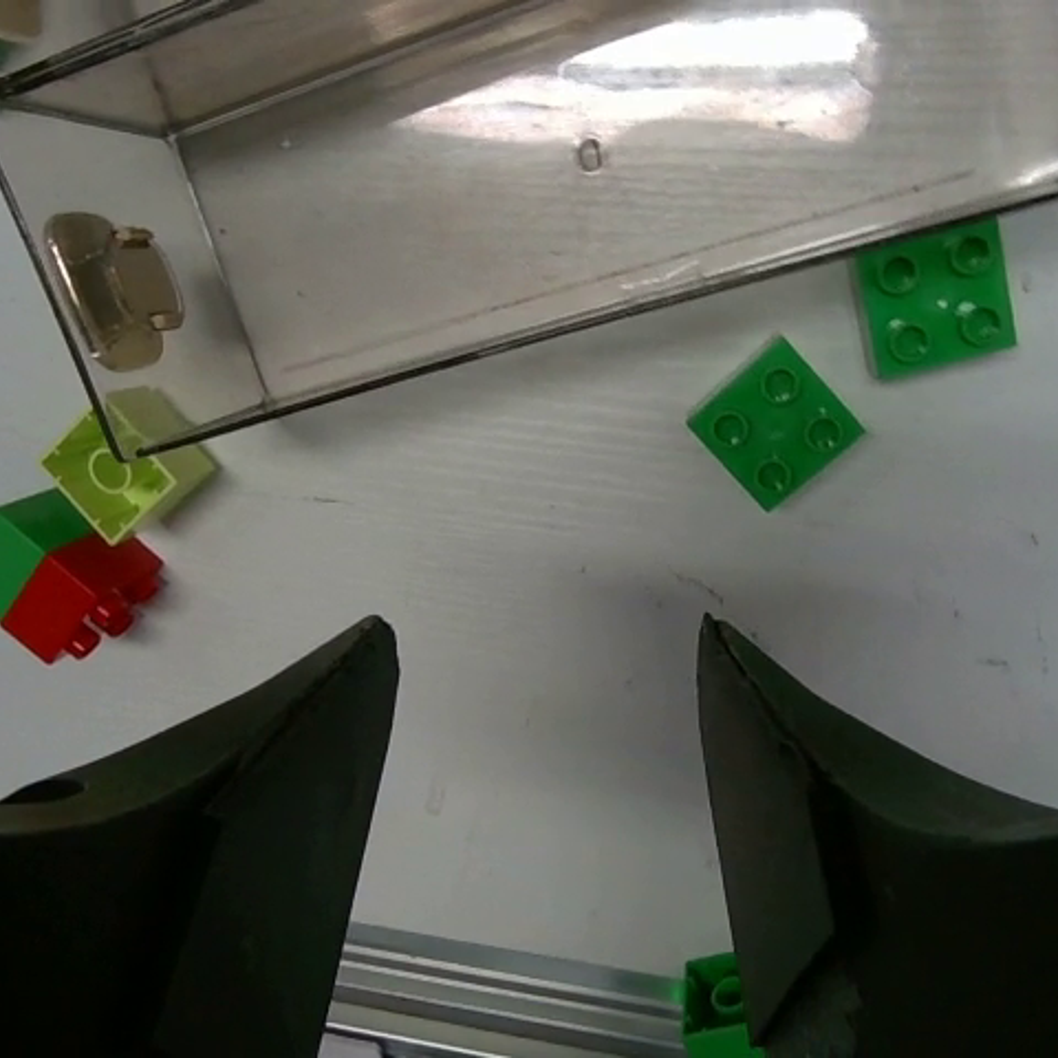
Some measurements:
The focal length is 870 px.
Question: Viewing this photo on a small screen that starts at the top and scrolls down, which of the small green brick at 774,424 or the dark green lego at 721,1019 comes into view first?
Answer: The small green brick.

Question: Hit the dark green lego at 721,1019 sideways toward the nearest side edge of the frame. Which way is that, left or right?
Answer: Right.

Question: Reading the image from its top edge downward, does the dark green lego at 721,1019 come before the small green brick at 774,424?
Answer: No.

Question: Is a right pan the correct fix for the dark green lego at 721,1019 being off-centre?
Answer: Yes.

